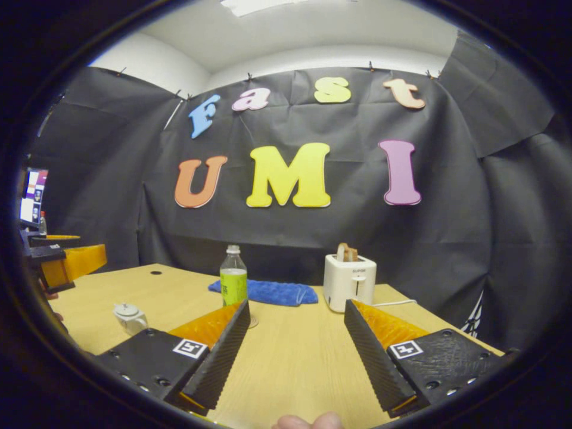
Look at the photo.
Input: the depth at pixel (x=262, y=221)?
[A] 77.7 cm
[B] 33.8 cm
[C] 51.2 cm
Output: [A] 77.7 cm
Input: Quick sanity check: pixel (x=176, y=109) more than 76 cm out from the camera?
[A] No
[B] Yes
Output: [B] Yes
Input: Could you estimate how far the bottle at (x=233, y=279) is from the camera?
[A] 92.1 cm
[B] 59.4 cm
[C] 38.3 cm
Output: [C] 38.3 cm
Input: How far do you reckon pixel (x=295, y=166) is from pixel (x=300, y=99)?
[A] 201.2 cm
[B] 99.4 cm
[C] 49.1 cm
[D] 24.2 cm
Output: [C] 49.1 cm
Input: Is pixel (x=239, y=294) more than 87 cm from where the picture was taken?
[A] No
[B] Yes
Output: [A] No
Input: How far is pixel (x=295, y=166) from where the picture was taken?
[A] 177.5 cm
[B] 78.0 cm
[C] 267.8 cm
[D] 117.6 cm
Output: [B] 78.0 cm
Input: Report the depth difference of pixel (x=300, y=99) with respect to pixel (x=316, y=229).
[A] 28.8 cm
[B] 56.1 cm
[C] 14.8 cm
Output: [C] 14.8 cm
Input: Where along the depth axis is pixel (x=420, y=164), counting from the camera?
[A] 60.7 cm
[B] 92.6 cm
Output: [A] 60.7 cm
